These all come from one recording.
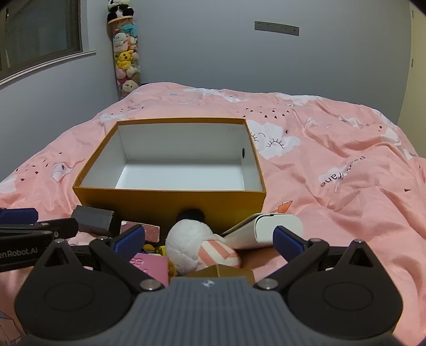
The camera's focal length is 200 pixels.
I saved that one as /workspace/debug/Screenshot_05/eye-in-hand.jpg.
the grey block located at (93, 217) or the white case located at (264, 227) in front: the white case
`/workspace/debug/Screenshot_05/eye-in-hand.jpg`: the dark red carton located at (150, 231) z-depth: 0.256 meters
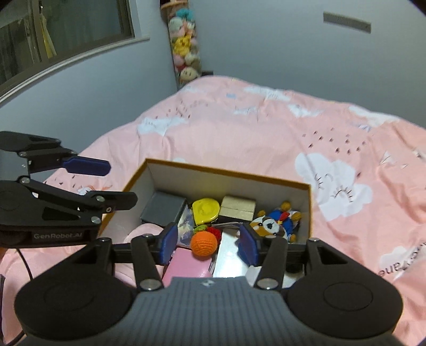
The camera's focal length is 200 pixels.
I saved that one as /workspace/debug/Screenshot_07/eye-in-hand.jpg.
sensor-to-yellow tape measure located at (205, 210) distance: 0.350 meters
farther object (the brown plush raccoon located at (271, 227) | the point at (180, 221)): the point at (180, 221)
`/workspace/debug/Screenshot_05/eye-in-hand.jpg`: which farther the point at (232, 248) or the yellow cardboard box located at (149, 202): the yellow cardboard box located at (149, 202)
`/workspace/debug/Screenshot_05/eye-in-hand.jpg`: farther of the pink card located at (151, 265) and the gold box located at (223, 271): the pink card
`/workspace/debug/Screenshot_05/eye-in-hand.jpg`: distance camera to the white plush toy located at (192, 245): 0.224 meters
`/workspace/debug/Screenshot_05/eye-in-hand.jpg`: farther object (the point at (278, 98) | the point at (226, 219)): the point at (278, 98)
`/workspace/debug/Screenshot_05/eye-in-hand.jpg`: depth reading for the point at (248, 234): 0.188 meters
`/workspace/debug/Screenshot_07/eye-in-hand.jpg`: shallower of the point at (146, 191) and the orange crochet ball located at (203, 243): the orange crochet ball located at (203, 243)
